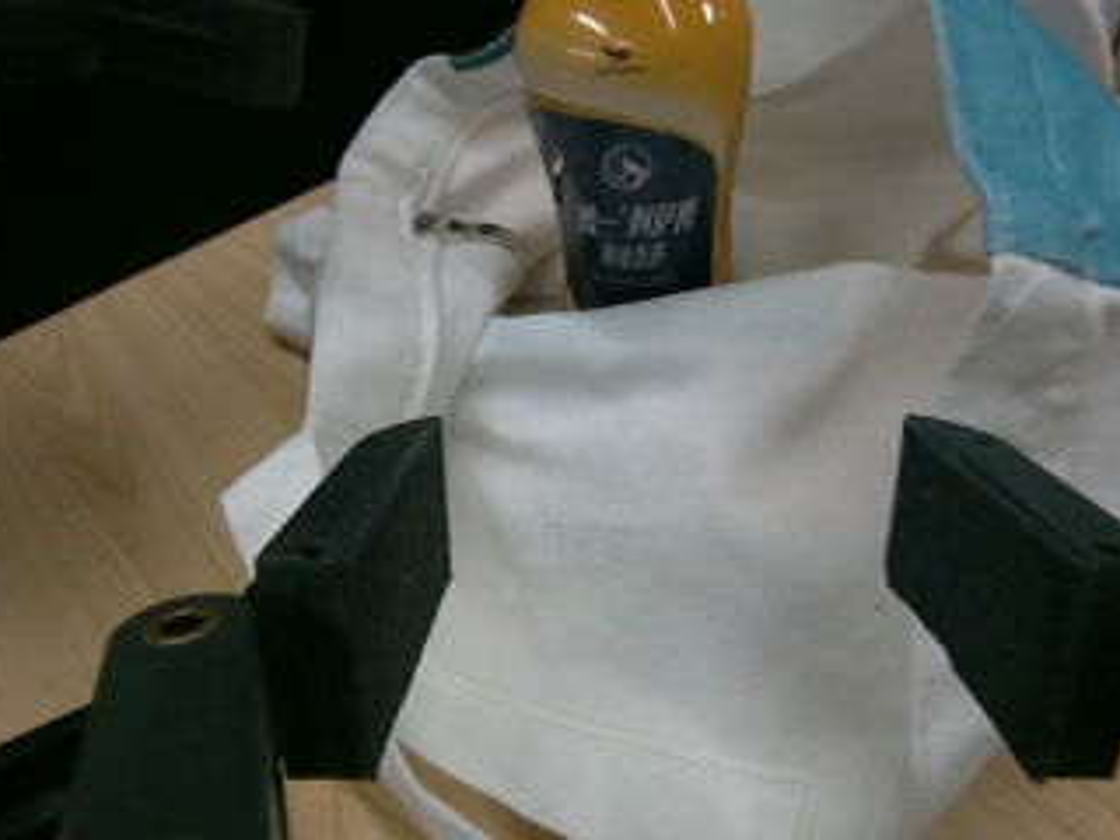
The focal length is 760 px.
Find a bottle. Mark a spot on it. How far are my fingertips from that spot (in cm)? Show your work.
Where the fingertips would meet: pixel (667, 463), depth ≈ 11.2 cm
Bottle: pixel (638, 141), depth ≈ 18.5 cm
Forward = object depth - fingertip depth = 18.5 - 11.2 = 7.3 cm
Right of the fingertips ≈ -0.1 cm
Down from the fingertips ≈ -7.4 cm
Total distance = √(forward² + right² + down²) = √(7.3² + (-0.1)² + (-7.4)²) = 10.4 cm
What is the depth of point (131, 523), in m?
0.254
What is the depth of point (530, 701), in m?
0.195
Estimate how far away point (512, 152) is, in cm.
28.7
